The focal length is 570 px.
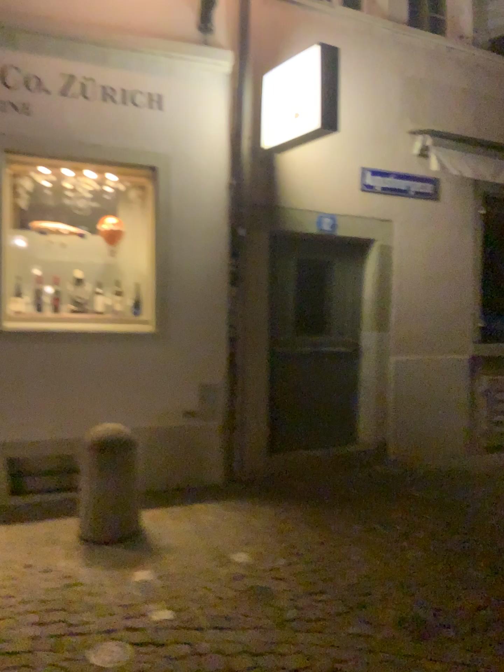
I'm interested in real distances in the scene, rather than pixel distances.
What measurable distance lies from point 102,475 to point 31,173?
7.51 ft

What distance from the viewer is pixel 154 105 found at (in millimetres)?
4328

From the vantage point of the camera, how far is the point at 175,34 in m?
4.38

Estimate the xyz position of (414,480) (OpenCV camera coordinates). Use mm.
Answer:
(1343, 1244, 4645)

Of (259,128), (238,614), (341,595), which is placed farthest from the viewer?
(259,128)

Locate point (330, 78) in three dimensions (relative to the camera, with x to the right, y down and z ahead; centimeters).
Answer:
(57, -179, 406)

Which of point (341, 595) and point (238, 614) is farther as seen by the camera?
point (341, 595)

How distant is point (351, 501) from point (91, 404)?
2.06 metres

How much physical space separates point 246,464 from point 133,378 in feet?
4.07

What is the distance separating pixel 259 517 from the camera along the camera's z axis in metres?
3.85

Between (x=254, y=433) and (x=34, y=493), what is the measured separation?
1.79 metres

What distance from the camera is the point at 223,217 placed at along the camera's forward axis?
4.58m

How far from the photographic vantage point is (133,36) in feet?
14.0

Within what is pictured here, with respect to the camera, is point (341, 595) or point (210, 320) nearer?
point (341, 595)

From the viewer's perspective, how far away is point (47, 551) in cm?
327

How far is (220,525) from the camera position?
12.1 feet

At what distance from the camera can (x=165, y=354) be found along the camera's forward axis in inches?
174

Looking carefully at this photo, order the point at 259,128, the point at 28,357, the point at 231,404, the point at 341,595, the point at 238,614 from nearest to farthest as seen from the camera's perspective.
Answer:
the point at 238,614 < the point at 341,595 < the point at 28,357 < the point at 259,128 < the point at 231,404

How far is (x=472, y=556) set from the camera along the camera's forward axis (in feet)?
11.0

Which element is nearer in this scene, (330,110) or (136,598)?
(136,598)

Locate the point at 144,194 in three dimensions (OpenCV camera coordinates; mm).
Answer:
(-829, -1046, 4410)

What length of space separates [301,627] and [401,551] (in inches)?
41.1

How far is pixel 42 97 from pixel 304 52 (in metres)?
1.90
